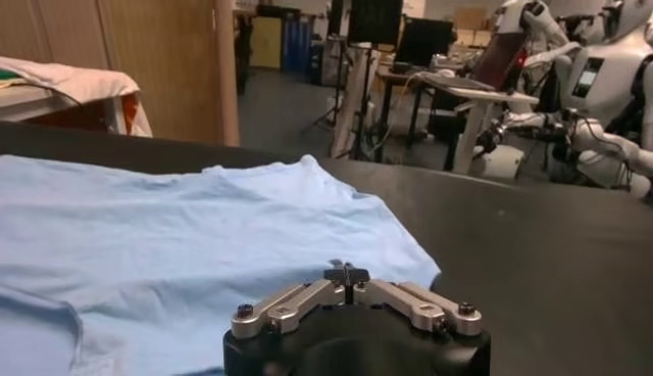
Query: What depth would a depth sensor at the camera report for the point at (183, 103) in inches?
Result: 70.6 inches.
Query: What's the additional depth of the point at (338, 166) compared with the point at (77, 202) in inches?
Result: 6.2 inches.
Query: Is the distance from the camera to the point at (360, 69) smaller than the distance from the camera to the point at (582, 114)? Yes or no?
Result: No.
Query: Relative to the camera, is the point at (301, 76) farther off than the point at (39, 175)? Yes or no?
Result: Yes.
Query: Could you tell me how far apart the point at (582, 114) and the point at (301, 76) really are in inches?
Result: 226.8 inches.
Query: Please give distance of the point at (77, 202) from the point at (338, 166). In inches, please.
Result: 12.6 inches.
